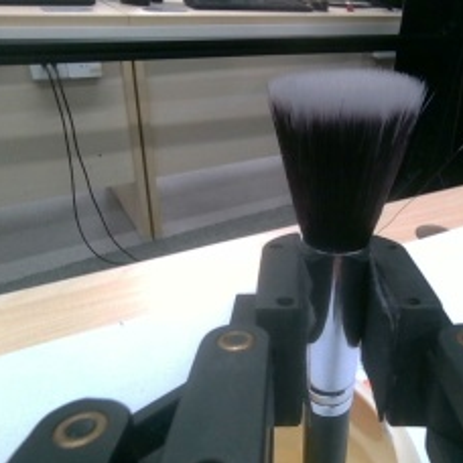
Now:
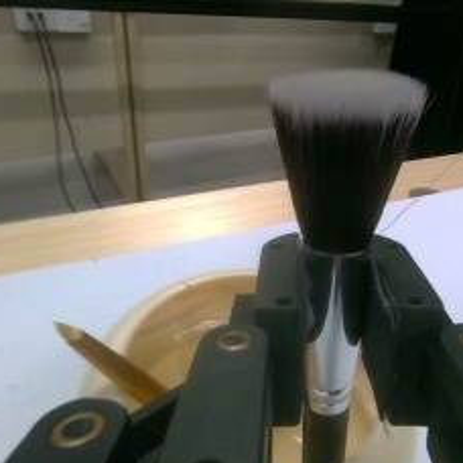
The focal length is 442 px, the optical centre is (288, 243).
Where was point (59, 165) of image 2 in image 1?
[74, 203]
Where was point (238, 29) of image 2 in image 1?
[242, 63]
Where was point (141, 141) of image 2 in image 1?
[152, 175]
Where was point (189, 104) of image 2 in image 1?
[198, 137]
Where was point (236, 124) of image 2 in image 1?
[244, 154]
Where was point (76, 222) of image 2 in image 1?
[101, 280]
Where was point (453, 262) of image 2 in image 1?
out of view
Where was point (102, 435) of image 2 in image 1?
on the gripper
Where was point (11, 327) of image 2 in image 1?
[50, 397]
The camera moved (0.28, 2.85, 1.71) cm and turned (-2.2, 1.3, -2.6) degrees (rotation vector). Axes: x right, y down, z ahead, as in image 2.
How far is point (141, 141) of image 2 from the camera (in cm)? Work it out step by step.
Same point in image 1: (152, 175)
Lens distortion: small
Corrected for the turn = (152, 175) rotated by (2.2, -1.3, 2.6) degrees = (144, 151)
Disparity in y = 151 − 141 = 10 px
Pixels from centre = 151 − 243 = -92 px
Depth = (focal length × move down − pixels from centre × move ahead) / disparity = (442 × 2.85 − (-92) × 1.71) / 10 = (1259.7 − (-157.32)) / 10 = 1417.02 / 10 = 141.7 cm
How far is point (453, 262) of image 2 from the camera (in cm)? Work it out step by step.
Same point in image 1: out of view, so can't triangulate
Depth ≈ 35.9 cm
